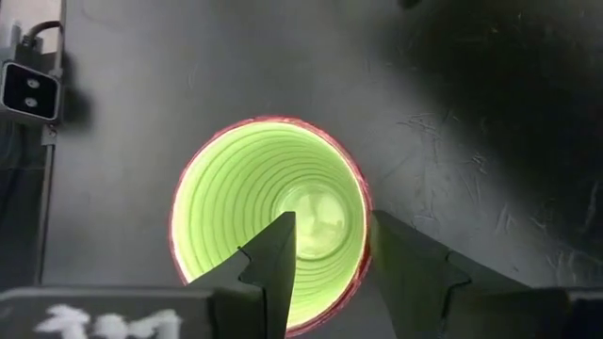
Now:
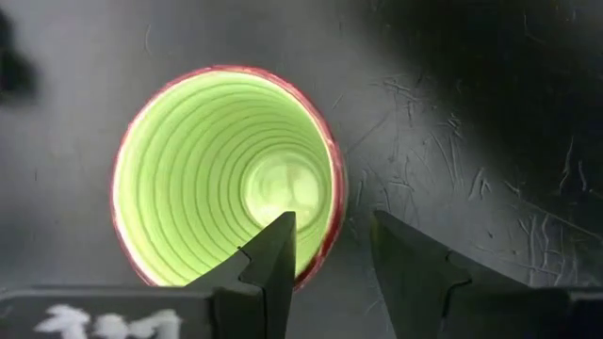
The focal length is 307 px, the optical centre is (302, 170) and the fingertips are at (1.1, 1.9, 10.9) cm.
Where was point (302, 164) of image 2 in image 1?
[330, 195]
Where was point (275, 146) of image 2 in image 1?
[304, 177]
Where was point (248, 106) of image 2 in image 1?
[283, 146]
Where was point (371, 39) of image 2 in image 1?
[398, 81]
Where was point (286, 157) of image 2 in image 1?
[314, 188]
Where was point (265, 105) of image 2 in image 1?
[297, 145]
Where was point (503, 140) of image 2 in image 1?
[527, 178]
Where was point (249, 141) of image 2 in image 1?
[281, 173]
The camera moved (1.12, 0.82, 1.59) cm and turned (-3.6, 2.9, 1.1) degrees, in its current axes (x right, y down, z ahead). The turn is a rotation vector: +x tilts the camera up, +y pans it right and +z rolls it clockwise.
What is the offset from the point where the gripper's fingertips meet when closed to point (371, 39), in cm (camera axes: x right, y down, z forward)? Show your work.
Match in image 1: (398, 81)
Lens distortion: small
Corrected for the turn = (398, 81) rotated by (3.6, -2.9, -1.1) degrees = (381, 59)
Disparity in y = 59 - 39 = 20 px
Pixels from centre = 59 - 170 = -111 px
Depth = (focal length * move down - pixels from centre * move ahead) / disparity = (307 * 0.82 - (-111) * 1.59) / 20 = (251.74 - (-176.49)) / 20 = 428.23 / 20 = 21.4 cm
Right of the camera ~ 4.9 cm
Down from the camera ~ -9.3 cm
From the fingertips = (right, down, depth) - fingertips = (4.9, -9.3, 21.4) - (1.1, 1.9, 10.9) = (3.8, -11.2, 10.5) cm
Is that point where the fingertips would close? no
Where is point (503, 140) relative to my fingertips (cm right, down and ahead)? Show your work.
Match in image 1: (527, 178)
Lens distortion: small
Corrected for the turn = (527, 178) rotated by (3.6, -2.9, -1.1) degrees = (504, 155)
Disparity in y = 155 - 140 = 15 px
Pixels from centre = 155 - 170 = -15 px
Depth = (focal length * move down - pixels from centre * move ahead) / disparity = (307 * 0.82 - (-15) * 1.59) / 15 = (251.74 - (-23.85)) / 15 = 275.59 / 15 = 18.4 cm
Right of the camera ~ 12.2 cm
Down from the camera ~ -1.8 cm
From the fingertips = (right, down, depth) - fingertips = (12.2, -1.8, 18.4) - (1.1, 1.9, 10.9) = (11.1, -3.7, 7.5) cm
Is that point where the fingertips would close? no
